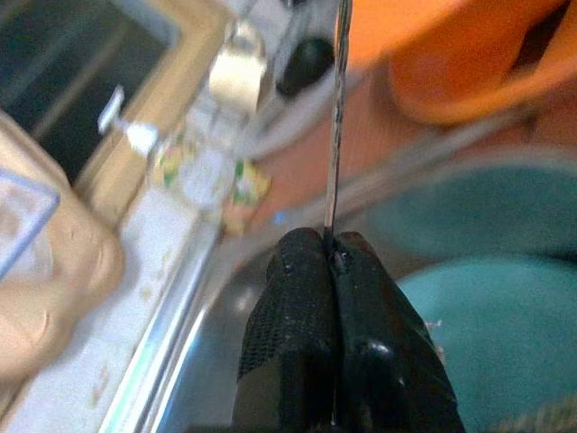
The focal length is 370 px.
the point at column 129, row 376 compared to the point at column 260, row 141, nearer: the point at column 129, row 376
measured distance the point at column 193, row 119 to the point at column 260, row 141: 139 millimeters
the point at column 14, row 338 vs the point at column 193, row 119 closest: the point at column 14, row 338
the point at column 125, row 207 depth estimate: 470 millimeters
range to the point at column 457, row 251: 251 millimeters
